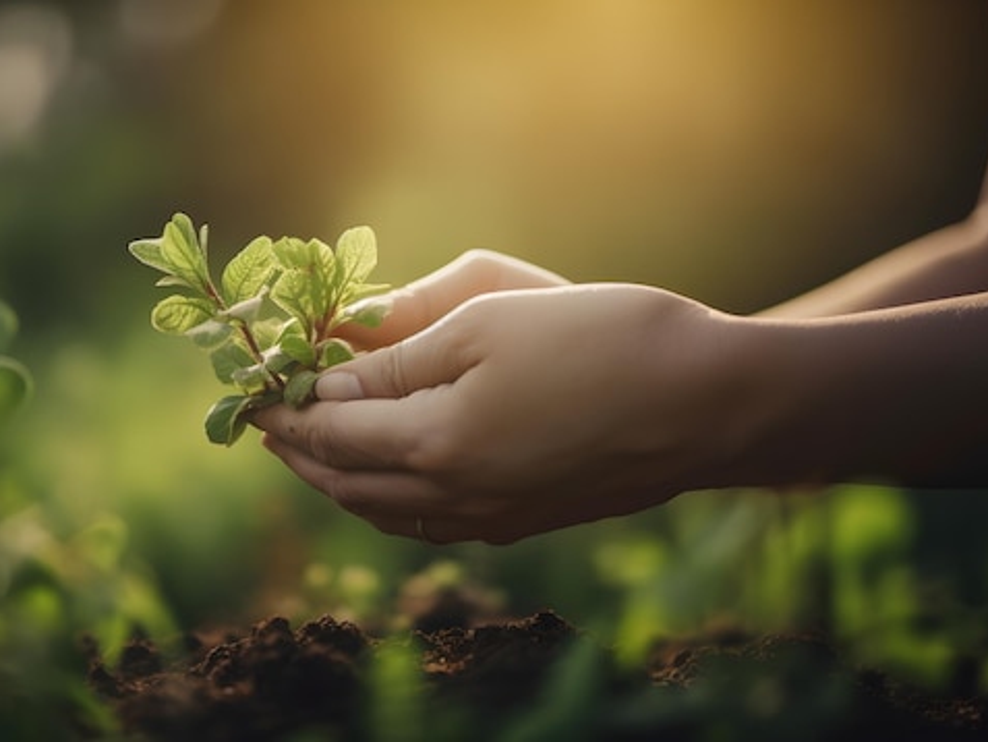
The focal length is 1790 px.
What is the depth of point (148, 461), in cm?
88.2
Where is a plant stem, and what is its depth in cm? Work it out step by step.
Position in the image: (245, 336)
Opposite edges: (206, 280), (282, 390)
Apparent span = √((282 − 206)² + (390 − 280)²) = 134 px
True span ≈ 5.1 cm
Distance from the camera = focal length × true span ÷ apparent span = 1790 × 5.1 ÷ 134 = 68.1 cm
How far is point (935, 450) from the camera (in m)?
0.695
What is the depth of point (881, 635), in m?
0.720
